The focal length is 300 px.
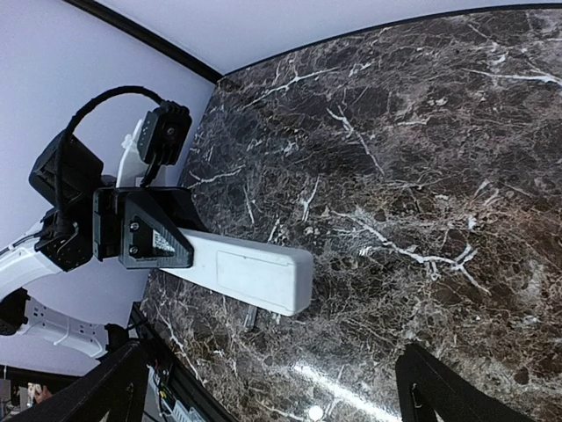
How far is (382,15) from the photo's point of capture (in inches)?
17.15

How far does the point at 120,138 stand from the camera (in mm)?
717

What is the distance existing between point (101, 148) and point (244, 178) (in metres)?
0.418

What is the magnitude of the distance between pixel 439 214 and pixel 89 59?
0.839m

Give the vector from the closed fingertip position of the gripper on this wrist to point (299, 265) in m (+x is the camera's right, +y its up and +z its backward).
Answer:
(0.014, 0.023, -0.066)

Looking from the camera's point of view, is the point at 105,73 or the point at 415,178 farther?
the point at 105,73

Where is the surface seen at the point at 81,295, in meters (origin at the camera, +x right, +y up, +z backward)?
(-0.520, -0.228, -0.684)

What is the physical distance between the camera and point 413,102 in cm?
36.1

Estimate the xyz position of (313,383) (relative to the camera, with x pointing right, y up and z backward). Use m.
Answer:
(0.052, -0.221, -0.344)

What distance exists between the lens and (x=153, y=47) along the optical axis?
0.720 m

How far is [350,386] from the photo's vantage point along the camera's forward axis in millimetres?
309

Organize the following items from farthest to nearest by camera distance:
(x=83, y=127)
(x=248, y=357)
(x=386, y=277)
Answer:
(x=83, y=127) → (x=248, y=357) → (x=386, y=277)

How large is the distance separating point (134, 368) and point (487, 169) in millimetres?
353

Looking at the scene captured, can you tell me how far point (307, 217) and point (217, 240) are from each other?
25.2 centimetres

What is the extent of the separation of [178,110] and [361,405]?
0.362 m

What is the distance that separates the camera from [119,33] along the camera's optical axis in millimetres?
656

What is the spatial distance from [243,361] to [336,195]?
0.294 m

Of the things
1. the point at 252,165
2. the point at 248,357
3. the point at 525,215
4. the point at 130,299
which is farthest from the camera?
the point at 130,299

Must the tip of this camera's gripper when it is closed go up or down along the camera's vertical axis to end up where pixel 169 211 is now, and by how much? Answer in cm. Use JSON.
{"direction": "up", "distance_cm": 5.2}

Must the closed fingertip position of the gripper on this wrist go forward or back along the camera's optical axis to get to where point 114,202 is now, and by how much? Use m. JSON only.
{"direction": "forward", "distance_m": 0.137}

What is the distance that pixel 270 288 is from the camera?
0.171 m

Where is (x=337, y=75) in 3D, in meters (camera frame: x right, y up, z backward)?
(0.113, 0.237, -0.479)

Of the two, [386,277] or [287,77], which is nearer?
[386,277]

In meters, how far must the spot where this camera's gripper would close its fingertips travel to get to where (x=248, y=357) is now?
0.384

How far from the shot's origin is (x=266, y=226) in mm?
492

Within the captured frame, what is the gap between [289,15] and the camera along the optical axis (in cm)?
52.0

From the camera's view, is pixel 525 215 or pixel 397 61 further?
pixel 397 61
